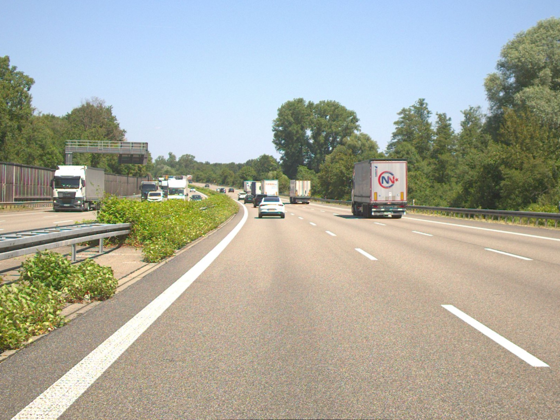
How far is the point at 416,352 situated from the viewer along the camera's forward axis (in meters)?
11.7

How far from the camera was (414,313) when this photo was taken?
51.0 feet

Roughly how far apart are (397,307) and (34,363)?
6756mm

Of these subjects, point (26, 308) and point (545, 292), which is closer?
point (26, 308)

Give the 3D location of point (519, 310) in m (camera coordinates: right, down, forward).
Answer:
(3.22, 1.34, 16.14)

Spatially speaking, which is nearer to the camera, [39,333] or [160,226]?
[39,333]

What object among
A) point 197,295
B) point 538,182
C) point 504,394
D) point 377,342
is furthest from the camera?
point 538,182

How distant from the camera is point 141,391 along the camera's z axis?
366 inches

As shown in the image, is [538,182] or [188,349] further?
[538,182]

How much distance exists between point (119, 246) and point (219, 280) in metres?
11.7

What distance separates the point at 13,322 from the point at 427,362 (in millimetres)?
4000

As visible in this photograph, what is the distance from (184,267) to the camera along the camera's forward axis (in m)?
25.2

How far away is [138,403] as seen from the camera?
879 cm

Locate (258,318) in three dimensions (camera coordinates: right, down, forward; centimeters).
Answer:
(-27, 134, 1486)

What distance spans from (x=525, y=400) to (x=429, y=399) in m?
0.72

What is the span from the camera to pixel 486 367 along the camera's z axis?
34.8 ft

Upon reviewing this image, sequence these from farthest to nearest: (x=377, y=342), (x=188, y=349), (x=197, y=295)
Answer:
1. (x=197, y=295)
2. (x=377, y=342)
3. (x=188, y=349)

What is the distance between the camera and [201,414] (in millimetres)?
8383

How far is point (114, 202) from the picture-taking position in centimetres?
3379

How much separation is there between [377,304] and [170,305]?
2889 millimetres

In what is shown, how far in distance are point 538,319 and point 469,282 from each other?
6.21 metres

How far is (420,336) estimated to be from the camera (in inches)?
512

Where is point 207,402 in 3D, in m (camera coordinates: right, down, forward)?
(-0.54, 1.41, 8.83)
